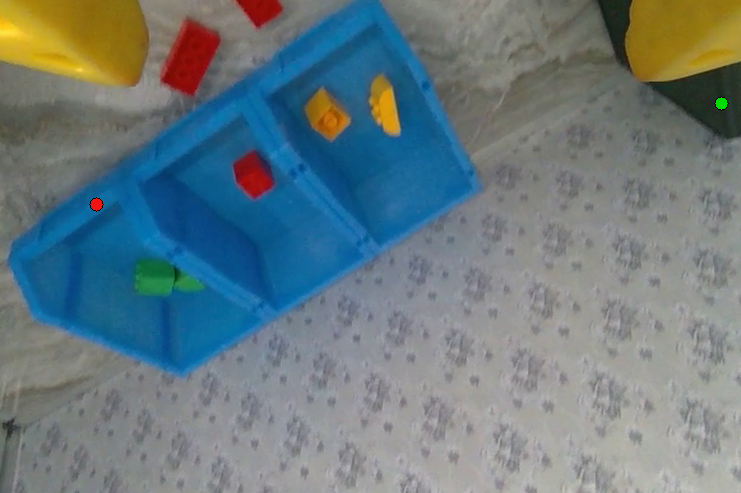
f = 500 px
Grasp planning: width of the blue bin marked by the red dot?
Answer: It's about 25.2 cm across.
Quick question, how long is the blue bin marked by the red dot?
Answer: About 46.6 cm, I think.
